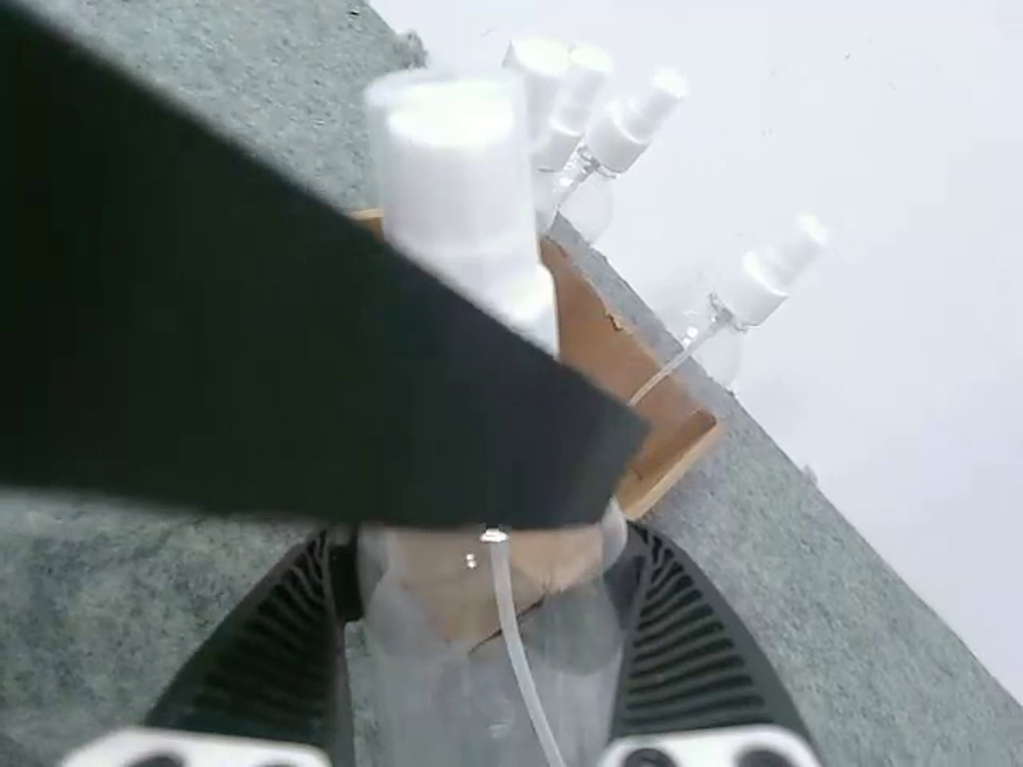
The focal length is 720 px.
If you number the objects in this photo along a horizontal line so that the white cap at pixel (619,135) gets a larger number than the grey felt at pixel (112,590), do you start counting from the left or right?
left
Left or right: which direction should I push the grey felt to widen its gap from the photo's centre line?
left
